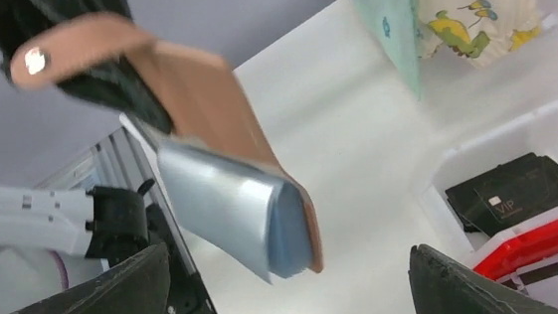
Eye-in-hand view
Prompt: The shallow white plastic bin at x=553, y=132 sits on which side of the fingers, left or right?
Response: right

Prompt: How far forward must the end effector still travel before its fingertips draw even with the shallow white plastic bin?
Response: 10.9 inches

